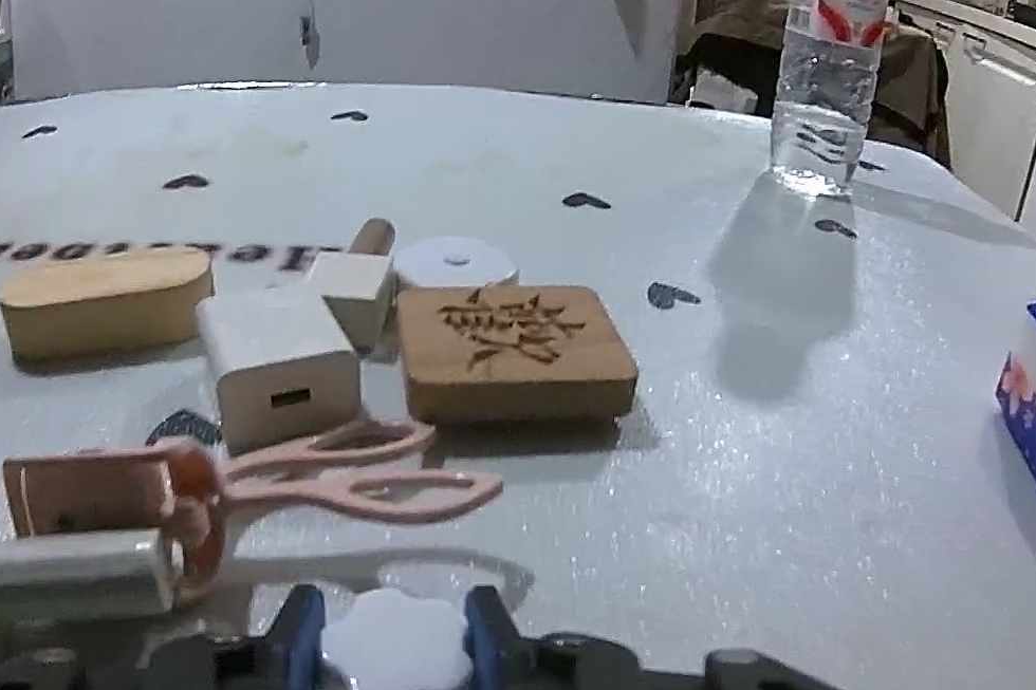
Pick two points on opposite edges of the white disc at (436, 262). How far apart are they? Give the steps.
Real span ≈ 4.9 cm
Edges: (393, 262), (513, 262)
Apparent span = 513 - 393 = 120 px
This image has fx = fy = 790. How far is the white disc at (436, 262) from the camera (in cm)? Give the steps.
Distance from the camera = focal length * real span / apparent span = 790 * 4.9 / 120 = 32.3 cm
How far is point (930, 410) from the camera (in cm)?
26.1
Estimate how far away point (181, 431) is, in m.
0.248
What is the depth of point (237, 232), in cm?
38.1
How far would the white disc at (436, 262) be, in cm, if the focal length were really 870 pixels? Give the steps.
Distance from the camera = focal length * real span / apparent span = 870 * 4.9 / 120 = 35.5 cm
